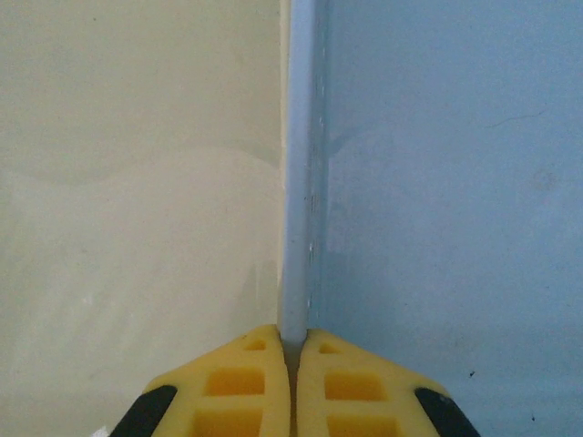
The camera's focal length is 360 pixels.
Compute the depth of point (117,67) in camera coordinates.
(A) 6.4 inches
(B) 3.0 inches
A
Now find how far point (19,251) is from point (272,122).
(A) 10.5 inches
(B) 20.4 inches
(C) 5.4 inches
C
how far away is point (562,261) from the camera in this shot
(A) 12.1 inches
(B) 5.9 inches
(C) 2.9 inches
B
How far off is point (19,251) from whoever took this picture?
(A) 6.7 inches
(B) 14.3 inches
A
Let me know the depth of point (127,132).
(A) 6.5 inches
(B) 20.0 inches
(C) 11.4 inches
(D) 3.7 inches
A
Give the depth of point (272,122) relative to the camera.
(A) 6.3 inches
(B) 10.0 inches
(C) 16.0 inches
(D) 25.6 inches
A
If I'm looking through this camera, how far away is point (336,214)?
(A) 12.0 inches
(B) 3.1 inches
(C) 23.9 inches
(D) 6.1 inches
D
